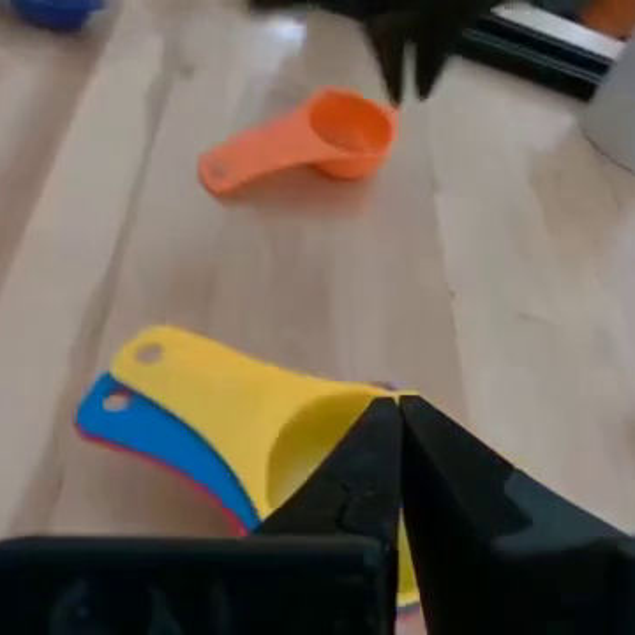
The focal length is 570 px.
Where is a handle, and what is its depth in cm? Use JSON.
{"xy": [283, 147], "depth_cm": 34.1}
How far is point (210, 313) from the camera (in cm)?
28.6
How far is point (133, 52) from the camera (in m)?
0.382
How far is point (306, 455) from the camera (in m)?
0.199
